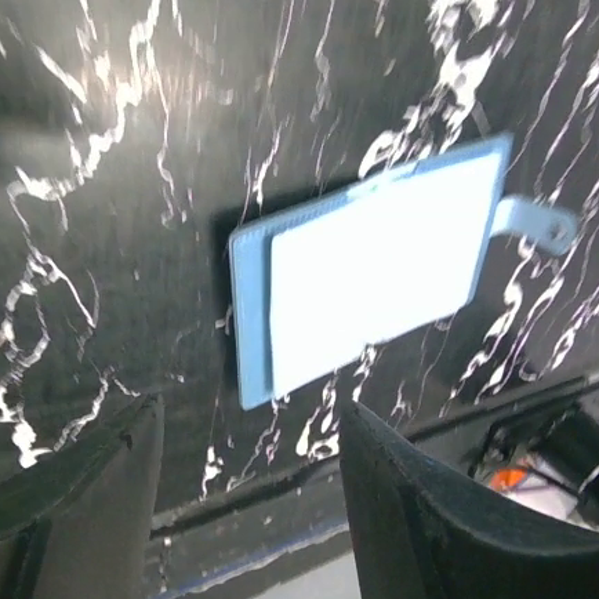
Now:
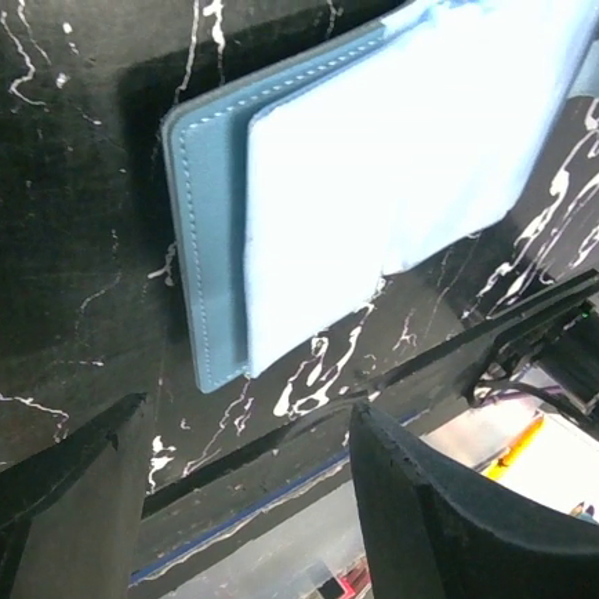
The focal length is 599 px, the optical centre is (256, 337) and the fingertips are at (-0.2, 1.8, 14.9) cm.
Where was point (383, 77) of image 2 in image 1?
[350, 219]
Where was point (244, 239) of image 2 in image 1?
[271, 302]
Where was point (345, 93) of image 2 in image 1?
[329, 228]
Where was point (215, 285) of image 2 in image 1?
[253, 334]
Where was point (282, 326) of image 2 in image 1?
[296, 364]
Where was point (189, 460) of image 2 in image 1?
[232, 476]
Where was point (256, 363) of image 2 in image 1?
[276, 393]
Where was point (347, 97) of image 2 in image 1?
[330, 230]
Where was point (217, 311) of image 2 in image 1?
[254, 351]
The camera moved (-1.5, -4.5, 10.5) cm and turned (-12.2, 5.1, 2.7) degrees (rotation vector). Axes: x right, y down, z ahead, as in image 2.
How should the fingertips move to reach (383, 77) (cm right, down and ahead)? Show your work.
Match in image 1: (350, 219)
Lens distortion: small
Without the rotation = (350, 219) rotated by (12.2, -5.1, -2.7) degrees = (291, 77)
Disparity in x = 291 - 383 = -92 px
Pixels from centre = 291 - 256 = 35 px
Depth = (focal length × move right - pixels from centre × move ahead) / disparity = (599 × (-1.5) - 35 × 10.5) / (-92) = (-898.5 - 367.5) / (-92) = -1266 / (-92) = 13.8 cm
Right of the camera = (x - centre x) × depth / focal length = (383 - 256) × 13.8 / 599 = 2.9 cm
Down from the camera = (y - centre y) × depth / focal length = (77 - 337) × 13.8 / 599 = -6.0 cm
From the fingertips = (right, down, depth) - fingertips = (2.9, -6.0, 13.8) - (-0.2, 1.8, 14.9) = (3.1, -7.8, -1.1) cm
Would the fingertips close on that exact spot? no
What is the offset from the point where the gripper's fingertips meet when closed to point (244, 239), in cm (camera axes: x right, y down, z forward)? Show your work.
Match in image 1: (271, 302)
Lens distortion: small
Without the rotation = (271, 302) rotated by (12.2, -5.1, -2.7) degrees = (212, 171)
Disparity in y = 171 - 239 = -68 px
Pixels from centre = 171 - 337 = -166 px
Depth = (focal length × move down - pixels from centre × move ahead) / disparity = (599 × (-4.5) - (-166) × 10.5) / (-68) = (-2695.5 - (-1743)) / (-68) = -952.5 / (-68) = 14.0 cm
Right of the camera = (x - centre x) × depth / focal length = (244 - 256) × 14.0 / 599 = -0.3 cm
Down from the camera = (y - centre y) × depth / focal length = (239 - 337) × 14.0 / 599 = -2.3 cm
From the fingertips = (right, down, depth) - fingertips = (-0.3, -2.3, 14.0) - (-0.2, 1.8, 14.9) = (-0.1, -4.1, -0.9) cm
Would the fingertips close on that exact spot? no
